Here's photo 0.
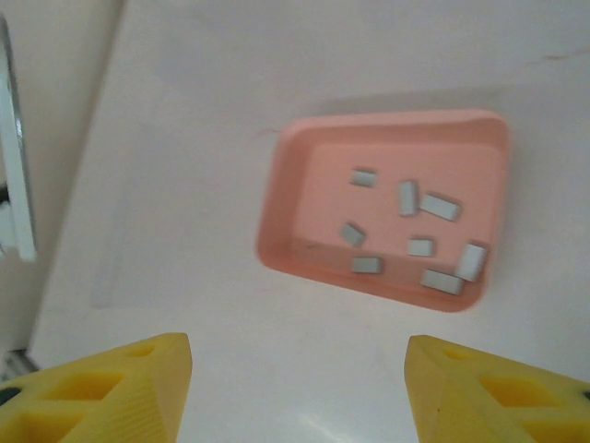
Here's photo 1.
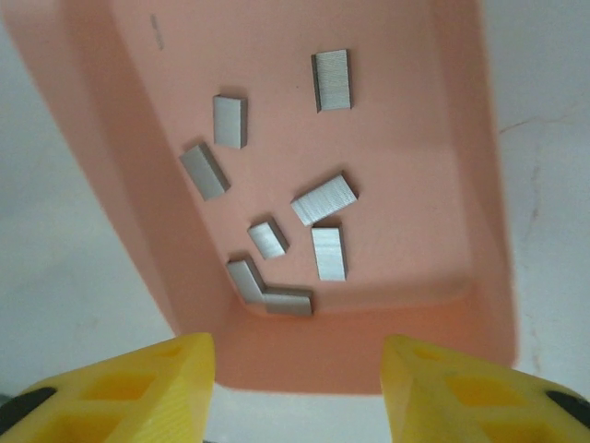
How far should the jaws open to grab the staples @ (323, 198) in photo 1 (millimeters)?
13
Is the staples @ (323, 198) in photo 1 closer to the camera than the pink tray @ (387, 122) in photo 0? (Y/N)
Y.
